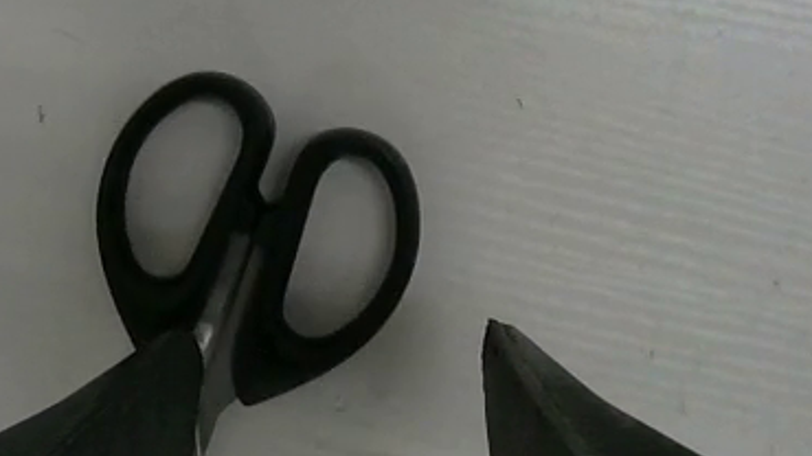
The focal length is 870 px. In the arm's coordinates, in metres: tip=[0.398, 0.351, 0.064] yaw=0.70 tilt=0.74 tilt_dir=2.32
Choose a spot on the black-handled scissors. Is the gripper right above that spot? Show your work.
Black-handled scissors: at (227, 292)
Where the gripper would land: (352, 306)
Gap right in the picture: about -0.026 m
Gap up in the picture: about 0.003 m
Picture right, in the arm's axes = (cos(yaw), sin(yaw)) = (cos(0.70), sin(0.70)) = (0.765, 0.644)
Picture up, in the arm's axes = (-sin(yaw), cos(yaw)) = (-0.644, 0.765)
Move = gap right * picture right + gap up * picture up = -0.026 * (0.765, 0.644) + 0.003 * (-0.644, 0.765) = (-0.022, -0.014) m
Target = tip + move = (0.398, 0.351) + (-0.022, -0.014) = (0.376, 0.337) m
Distance to move = sqrt((-0.022)^2 + (-0.014)^2) = 0.026 m
Lined up (within 0.02 m)? 0.026 >= 0.02, so no
